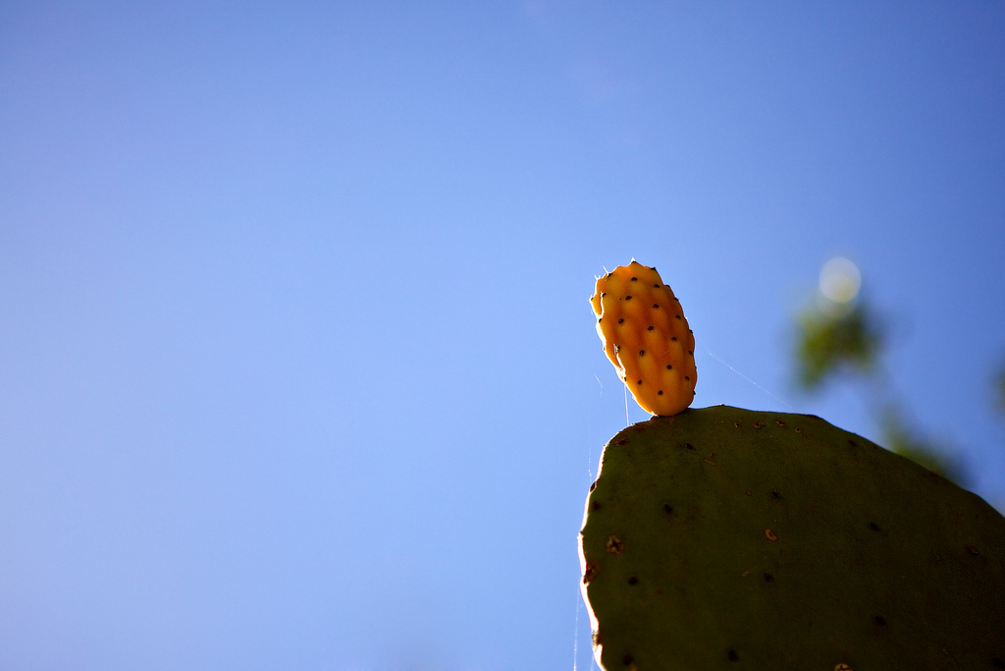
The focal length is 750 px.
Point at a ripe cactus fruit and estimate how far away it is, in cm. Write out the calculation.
Position in the image: (646, 337)
Opposite edges: (618, 266), (676, 412)
Size in pixels = √((676 - 618)² + (412 - 266)²) = 157 px
True size ≈ 7.2 cm
Distance = focal length · true size / size in pixels = 750 · 7.2 / 157 = 34.4 cm
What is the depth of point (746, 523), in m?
0.304
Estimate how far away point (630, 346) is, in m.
0.346
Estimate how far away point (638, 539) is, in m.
0.295
